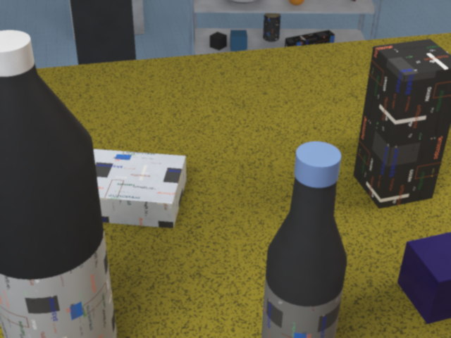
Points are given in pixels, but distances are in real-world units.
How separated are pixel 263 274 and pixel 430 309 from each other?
164mm

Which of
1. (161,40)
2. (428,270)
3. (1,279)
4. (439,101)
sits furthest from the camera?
(161,40)

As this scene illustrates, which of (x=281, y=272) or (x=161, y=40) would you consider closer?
(x=281, y=272)

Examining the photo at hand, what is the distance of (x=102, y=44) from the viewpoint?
176.8 cm

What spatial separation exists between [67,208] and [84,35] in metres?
1.39

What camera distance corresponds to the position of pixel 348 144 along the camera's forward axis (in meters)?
0.87

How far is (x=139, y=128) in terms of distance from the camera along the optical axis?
2.949ft

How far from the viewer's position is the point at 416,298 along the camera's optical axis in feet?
2.10

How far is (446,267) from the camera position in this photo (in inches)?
24.05

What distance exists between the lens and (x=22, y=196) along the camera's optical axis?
16.32 inches

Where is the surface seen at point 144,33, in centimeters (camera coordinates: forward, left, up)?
(295.4, 35.5, 59.7)

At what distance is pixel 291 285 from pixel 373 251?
0.25m

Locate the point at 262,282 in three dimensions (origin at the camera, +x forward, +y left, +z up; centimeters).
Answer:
(67.1, -3.7, -11.4)

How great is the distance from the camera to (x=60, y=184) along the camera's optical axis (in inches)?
16.63

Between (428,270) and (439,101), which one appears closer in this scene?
(428,270)

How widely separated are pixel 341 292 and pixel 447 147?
432mm

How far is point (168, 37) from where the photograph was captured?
9.587 feet
